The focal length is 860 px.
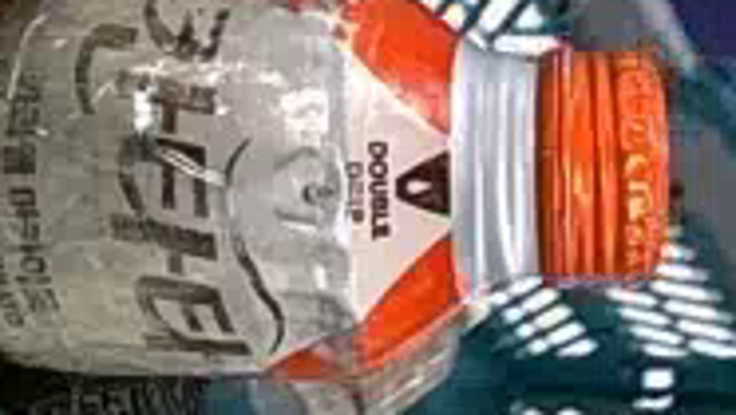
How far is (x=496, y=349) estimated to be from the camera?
20.74 inches

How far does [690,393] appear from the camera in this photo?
0.411 m

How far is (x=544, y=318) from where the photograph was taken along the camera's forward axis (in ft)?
1.536

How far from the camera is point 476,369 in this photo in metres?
0.528

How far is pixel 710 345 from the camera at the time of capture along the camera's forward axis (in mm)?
387
